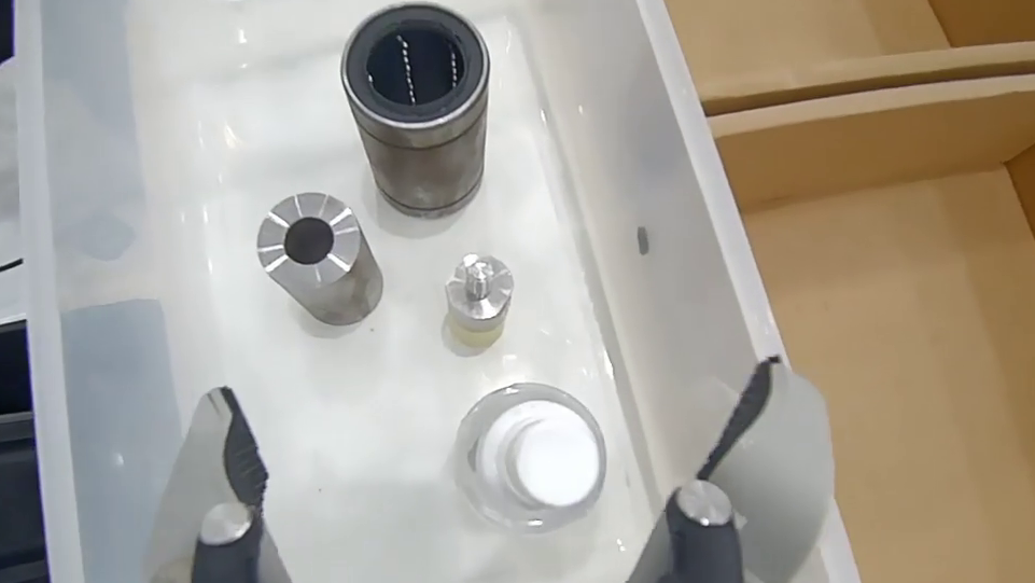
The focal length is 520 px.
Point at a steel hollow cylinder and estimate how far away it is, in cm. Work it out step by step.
Pixel: (413, 69)
Edge pixels: (415, 3), (415, 214)
Size in pixels = 214 - 3 = 211 px
True size ≈ 7.9 cm
Depth = focal length · true size / size in pixels = 520 · 7.9 / 211 = 19.5 cm
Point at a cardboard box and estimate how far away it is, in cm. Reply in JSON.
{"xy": [973, 259], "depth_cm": 23.7}
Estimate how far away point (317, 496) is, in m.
0.221
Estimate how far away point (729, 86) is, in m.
0.179
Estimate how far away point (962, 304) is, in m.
0.233
